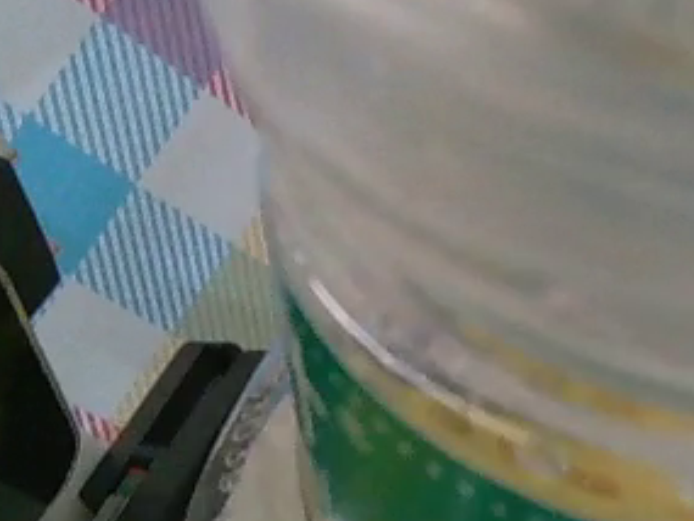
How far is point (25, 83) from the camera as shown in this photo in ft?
2.295

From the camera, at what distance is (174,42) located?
722mm

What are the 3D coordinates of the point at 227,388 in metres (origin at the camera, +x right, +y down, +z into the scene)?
(-0.018, 0.020, 0.157)

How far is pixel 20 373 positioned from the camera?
114 mm

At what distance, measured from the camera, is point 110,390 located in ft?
2.561

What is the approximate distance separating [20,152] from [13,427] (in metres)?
0.632

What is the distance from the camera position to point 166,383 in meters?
0.161

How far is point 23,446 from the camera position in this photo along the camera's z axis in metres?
0.120

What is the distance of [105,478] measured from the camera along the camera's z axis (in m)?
0.148

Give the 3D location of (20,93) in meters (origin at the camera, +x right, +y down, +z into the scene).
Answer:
(-0.221, -0.114, 0.701)

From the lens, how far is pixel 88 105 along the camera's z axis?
0.717 metres

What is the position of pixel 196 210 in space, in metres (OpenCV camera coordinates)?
(-0.113, -0.038, 0.761)

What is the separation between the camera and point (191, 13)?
72.0cm
